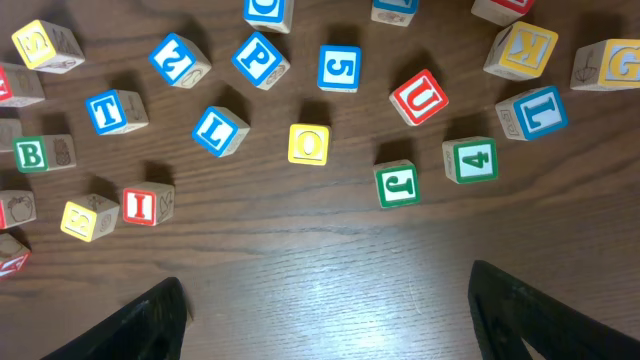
Operator: If a flashlight at the blue-lettered cube located at 114,108 were aimed straight at the red-lettered block located at 418,99, which way across the photo would its beam point, right or left?
Robot: right
Operator: Which direction, right or left as seen in the image, should the blue-lettered cube located at 114,108 be nudged to get it closer to the green-marked cube located at 470,153?
Robot: right
